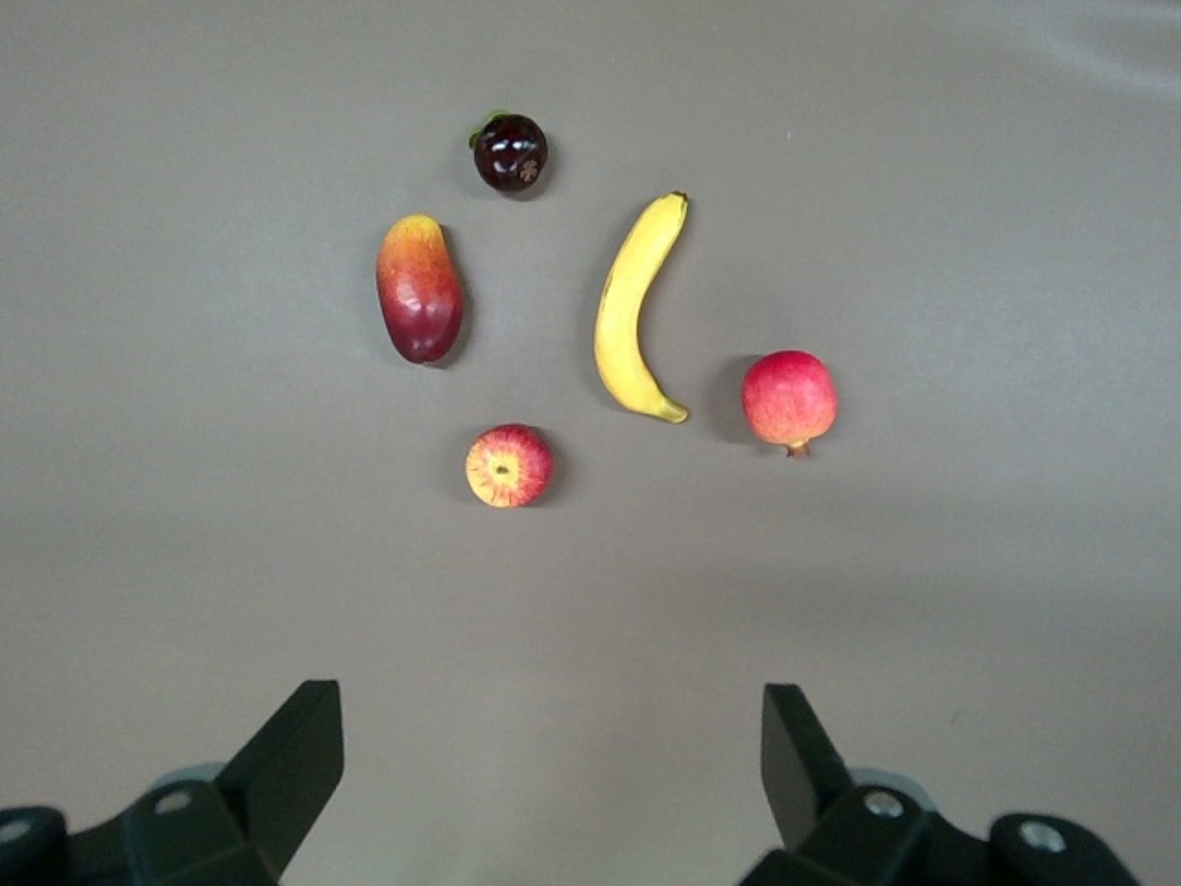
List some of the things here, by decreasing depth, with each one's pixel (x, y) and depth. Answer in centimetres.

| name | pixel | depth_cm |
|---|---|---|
| yellow banana | [624, 373] | 59.9 |
| red apple | [508, 466] | 58.2 |
| red apple | [417, 287] | 57.9 |
| red apple | [788, 397] | 56.2 |

